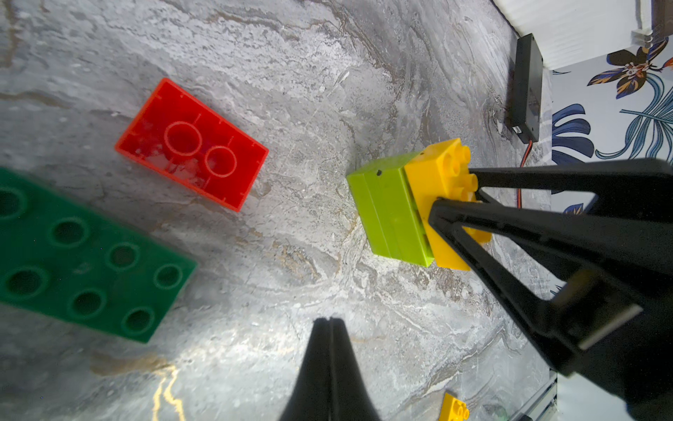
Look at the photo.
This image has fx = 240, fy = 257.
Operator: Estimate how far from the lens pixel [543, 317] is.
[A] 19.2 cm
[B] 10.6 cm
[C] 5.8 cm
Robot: [B] 10.6 cm
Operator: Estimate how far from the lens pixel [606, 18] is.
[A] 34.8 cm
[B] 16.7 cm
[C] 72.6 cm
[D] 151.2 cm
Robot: [A] 34.8 cm
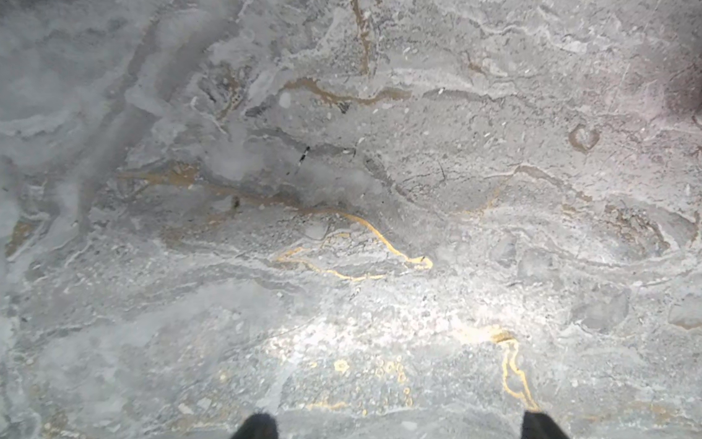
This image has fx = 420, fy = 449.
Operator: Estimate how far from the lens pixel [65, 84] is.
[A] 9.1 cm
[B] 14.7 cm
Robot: [B] 14.7 cm
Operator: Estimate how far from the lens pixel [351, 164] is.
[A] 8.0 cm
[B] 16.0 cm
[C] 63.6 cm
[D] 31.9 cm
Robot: [B] 16.0 cm
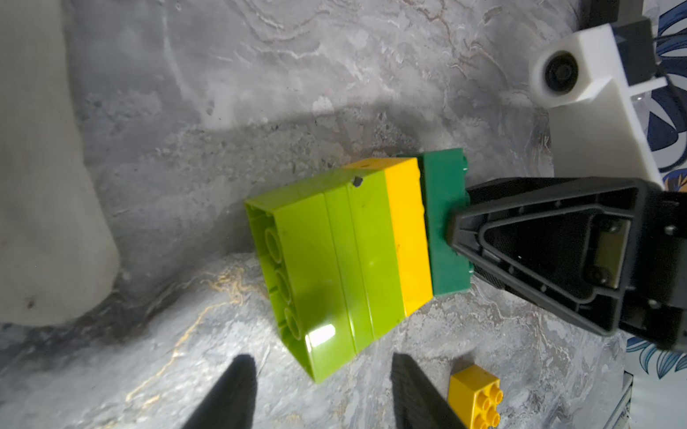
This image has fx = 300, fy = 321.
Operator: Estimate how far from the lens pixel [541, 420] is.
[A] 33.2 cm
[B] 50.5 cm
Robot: [A] 33.2 cm
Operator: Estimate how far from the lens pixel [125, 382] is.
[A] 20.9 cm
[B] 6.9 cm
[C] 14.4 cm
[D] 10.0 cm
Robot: [D] 10.0 cm
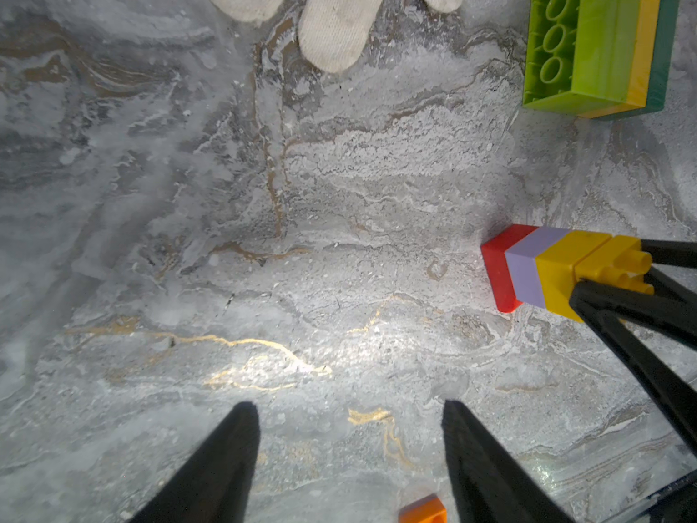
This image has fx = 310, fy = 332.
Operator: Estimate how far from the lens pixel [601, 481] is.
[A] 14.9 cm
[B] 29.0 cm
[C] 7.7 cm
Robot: [B] 29.0 cm
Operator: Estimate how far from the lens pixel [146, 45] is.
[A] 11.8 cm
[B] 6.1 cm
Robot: [A] 11.8 cm
